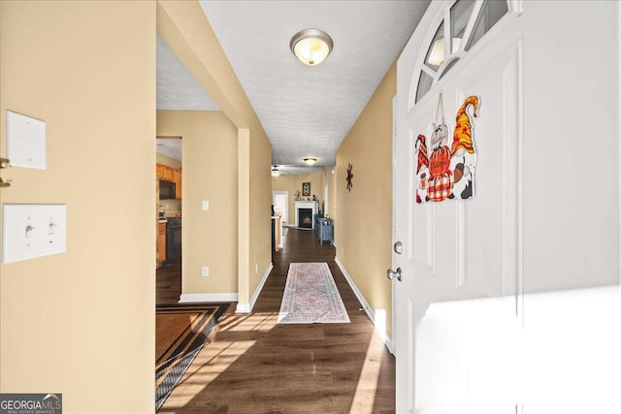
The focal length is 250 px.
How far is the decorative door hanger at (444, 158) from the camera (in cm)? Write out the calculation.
Opposite edges: (440, 94), (433, 201)
True span ≈ 36.8 cm
Apparent span = sqrt((440 - 433)^2 + (201 - 94)^2) = 107 px
Distance from the camera = focal length * true span / apparent span = 250 * 36.8 / 107 = 86.0 cm
